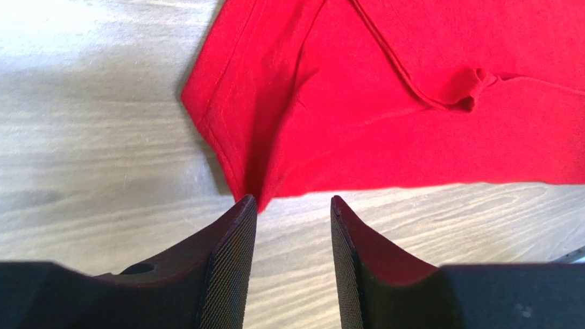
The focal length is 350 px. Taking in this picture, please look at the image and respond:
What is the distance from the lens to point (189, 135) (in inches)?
7.66

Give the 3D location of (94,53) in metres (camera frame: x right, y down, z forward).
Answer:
(-0.092, -0.052, 0.164)

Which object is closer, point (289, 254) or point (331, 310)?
point (289, 254)

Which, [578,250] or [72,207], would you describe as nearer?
[72,207]

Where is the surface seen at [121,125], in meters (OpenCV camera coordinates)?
(-0.085, -0.020, 0.177)

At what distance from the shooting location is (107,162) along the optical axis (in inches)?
7.04

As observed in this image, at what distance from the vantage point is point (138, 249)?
7.77 inches

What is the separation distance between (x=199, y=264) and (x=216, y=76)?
137 millimetres

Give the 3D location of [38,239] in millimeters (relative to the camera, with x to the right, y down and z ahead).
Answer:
(-123, 36, 173)

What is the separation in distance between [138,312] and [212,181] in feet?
0.519

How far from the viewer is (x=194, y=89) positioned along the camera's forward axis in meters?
0.188

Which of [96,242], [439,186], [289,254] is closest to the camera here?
[96,242]

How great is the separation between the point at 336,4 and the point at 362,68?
0.045 m

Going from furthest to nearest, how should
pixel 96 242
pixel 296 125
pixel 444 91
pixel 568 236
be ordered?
pixel 568 236
pixel 444 91
pixel 296 125
pixel 96 242

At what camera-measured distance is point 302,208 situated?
24.3 centimetres

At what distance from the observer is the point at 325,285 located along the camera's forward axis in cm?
27.2

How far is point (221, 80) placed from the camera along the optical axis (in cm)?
19.4

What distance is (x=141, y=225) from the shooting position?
7.67 inches

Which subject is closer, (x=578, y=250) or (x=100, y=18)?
(x=100, y=18)

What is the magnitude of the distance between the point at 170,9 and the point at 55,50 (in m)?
0.054

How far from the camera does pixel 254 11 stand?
0.632 feet

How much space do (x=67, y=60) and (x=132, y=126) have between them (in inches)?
1.56

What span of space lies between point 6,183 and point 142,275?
13.8 centimetres
